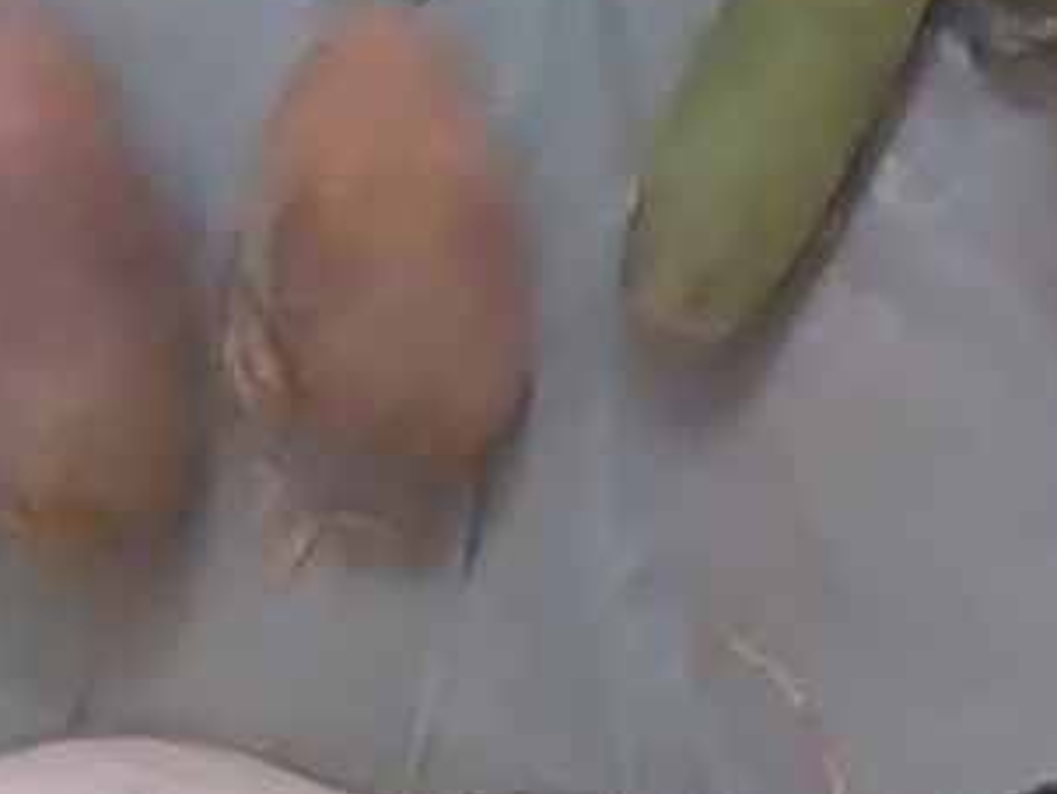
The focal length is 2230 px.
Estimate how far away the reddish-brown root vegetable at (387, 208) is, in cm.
66.0
